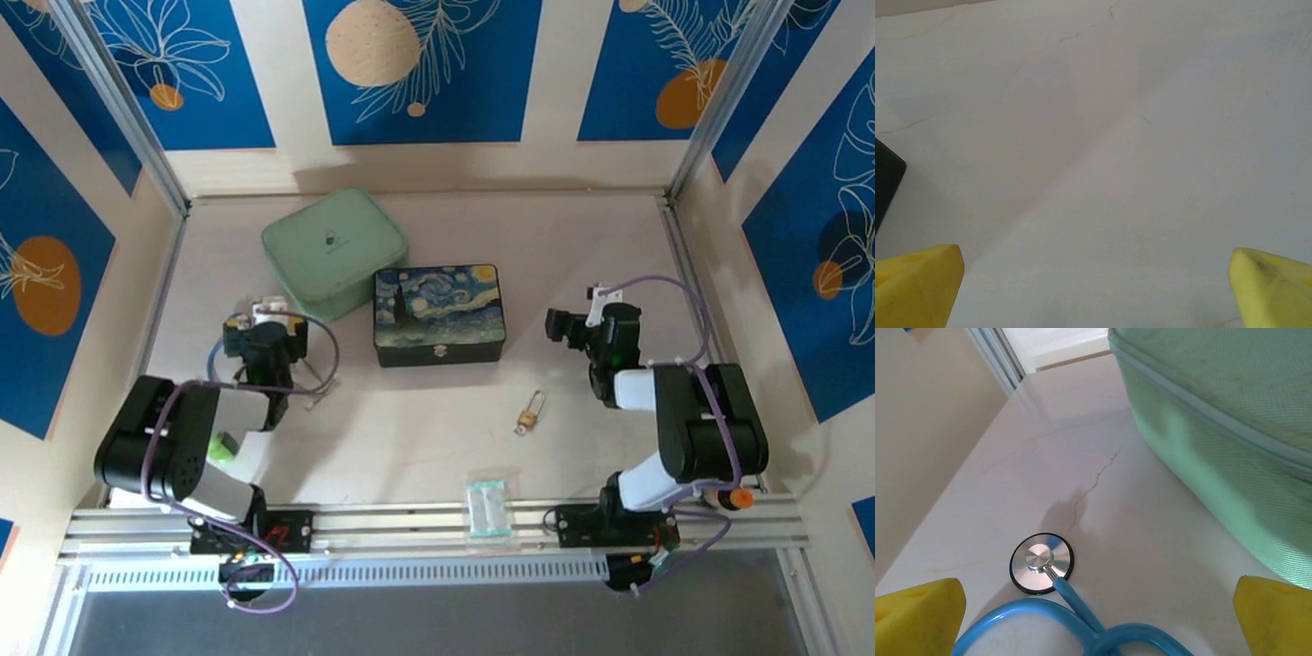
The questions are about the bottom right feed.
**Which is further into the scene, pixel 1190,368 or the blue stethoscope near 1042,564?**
the blue stethoscope near 1042,564

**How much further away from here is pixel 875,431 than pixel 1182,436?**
0.137 metres

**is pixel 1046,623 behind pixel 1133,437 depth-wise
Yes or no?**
no

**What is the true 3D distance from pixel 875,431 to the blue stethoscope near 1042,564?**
0.261 metres

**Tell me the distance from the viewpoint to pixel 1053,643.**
0.158 metres

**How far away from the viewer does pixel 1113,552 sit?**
0.187 metres

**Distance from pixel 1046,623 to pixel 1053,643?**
0.013 metres

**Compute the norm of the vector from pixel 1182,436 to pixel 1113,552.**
0.089 metres

